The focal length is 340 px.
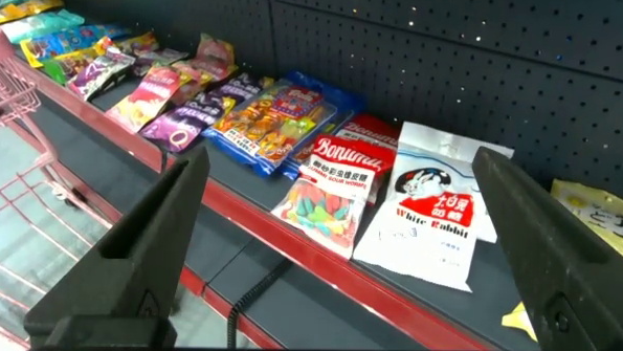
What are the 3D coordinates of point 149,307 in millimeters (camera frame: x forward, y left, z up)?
(82, 38, -31)

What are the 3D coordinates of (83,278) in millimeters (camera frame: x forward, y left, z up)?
(74, 48, -22)

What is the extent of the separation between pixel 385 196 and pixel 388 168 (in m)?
0.041

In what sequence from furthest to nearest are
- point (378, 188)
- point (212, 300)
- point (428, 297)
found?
point (212, 300) → point (378, 188) → point (428, 297)

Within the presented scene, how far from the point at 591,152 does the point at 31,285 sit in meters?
1.261

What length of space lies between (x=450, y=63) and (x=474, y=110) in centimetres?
8.5

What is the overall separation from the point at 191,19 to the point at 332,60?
399 millimetres

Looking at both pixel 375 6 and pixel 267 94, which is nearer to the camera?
pixel 375 6

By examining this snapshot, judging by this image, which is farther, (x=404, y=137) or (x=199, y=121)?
(x=199, y=121)

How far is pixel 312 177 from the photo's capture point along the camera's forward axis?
1.635 ft

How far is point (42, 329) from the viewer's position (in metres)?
0.065

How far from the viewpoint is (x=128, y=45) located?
34.82 inches

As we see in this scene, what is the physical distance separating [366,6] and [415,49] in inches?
3.97

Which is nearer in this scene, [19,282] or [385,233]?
[385,233]

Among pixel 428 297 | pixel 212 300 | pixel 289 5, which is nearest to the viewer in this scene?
pixel 428 297

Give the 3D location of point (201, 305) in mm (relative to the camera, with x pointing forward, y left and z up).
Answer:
(919, 289, -344)

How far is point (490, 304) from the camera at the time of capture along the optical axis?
39.1 cm

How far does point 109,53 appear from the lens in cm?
79.8

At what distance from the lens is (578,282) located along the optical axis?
0.073m

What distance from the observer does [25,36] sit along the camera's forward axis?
35.84 inches

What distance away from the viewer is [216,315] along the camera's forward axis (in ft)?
2.957

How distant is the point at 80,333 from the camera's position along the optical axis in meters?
0.063

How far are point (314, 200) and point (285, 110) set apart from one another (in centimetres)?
20.1
